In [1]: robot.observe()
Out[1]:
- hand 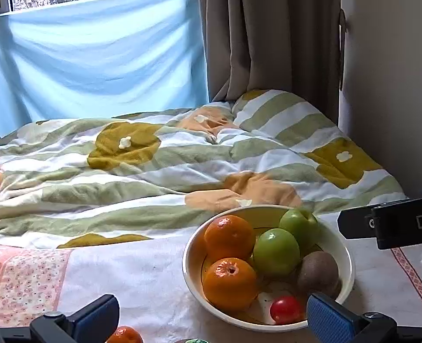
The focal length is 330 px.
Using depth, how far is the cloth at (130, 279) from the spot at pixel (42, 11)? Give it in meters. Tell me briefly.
Roughly 1.487 metres.
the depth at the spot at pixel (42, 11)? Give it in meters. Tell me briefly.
Depth: 1.294 metres.
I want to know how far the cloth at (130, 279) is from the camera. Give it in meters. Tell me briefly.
Roughly 0.385 metres.
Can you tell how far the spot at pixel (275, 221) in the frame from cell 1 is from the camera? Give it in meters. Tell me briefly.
Around 0.444 metres.
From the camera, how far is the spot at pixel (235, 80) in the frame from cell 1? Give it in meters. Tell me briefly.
That's 1.320 metres.
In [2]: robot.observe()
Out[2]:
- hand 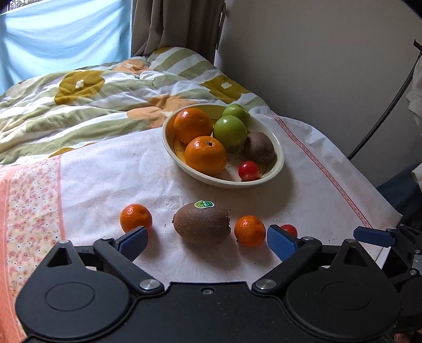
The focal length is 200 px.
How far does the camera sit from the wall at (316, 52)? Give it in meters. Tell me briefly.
The depth is 0.668 metres.
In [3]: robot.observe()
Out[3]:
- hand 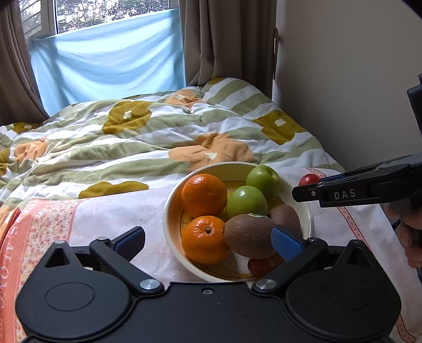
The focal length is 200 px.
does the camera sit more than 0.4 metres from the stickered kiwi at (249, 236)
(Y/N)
N
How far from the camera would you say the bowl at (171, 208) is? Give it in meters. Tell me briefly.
That's 0.261 metres.
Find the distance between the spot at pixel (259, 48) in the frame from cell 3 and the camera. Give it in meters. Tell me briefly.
It's about 1.069 metres away.
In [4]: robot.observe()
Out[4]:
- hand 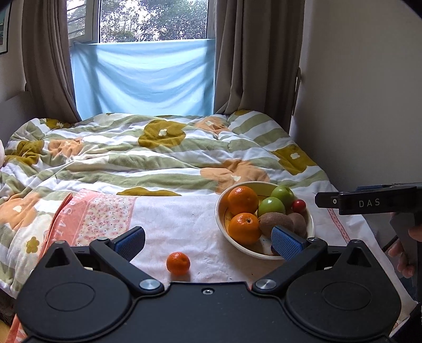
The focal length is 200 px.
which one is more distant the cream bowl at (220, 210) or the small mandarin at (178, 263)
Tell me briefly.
The cream bowl, I'd say.
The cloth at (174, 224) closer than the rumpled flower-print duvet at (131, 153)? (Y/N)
Y
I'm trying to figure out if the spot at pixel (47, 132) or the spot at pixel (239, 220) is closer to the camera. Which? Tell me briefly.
Should be the spot at pixel (239, 220).
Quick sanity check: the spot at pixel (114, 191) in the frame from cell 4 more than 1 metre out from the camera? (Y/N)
N
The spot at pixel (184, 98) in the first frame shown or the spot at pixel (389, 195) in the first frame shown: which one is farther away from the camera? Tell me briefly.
The spot at pixel (184, 98) in the first frame shown is more distant.
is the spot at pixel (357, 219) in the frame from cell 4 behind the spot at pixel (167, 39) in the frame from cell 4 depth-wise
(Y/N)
N
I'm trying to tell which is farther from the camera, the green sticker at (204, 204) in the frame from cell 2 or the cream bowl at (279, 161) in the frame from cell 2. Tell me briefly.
My answer is the cream bowl.
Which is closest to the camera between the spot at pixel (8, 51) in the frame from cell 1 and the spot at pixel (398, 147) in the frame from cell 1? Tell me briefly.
The spot at pixel (398, 147) in the frame from cell 1 is nearer the lens.
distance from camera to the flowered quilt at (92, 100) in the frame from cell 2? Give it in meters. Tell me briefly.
Roughly 0.647 metres from the viewpoint.
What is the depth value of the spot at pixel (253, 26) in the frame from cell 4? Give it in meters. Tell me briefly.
0.935 metres, roughly.
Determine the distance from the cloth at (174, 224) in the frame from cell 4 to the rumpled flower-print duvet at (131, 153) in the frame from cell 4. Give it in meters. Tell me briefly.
Around 0.628 metres, point to point.
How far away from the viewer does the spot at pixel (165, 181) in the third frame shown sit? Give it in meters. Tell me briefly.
I'd say 0.591 metres.
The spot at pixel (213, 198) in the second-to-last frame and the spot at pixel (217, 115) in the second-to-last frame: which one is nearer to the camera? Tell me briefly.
It's the spot at pixel (213, 198) in the second-to-last frame.
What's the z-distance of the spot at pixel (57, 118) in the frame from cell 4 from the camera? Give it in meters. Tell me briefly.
It's 1.192 metres away.
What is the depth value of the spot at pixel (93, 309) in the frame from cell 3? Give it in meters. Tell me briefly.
About 0.043 metres from the camera.
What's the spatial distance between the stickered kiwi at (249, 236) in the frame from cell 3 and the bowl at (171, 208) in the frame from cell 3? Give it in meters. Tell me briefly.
Estimated: 0.118 metres.
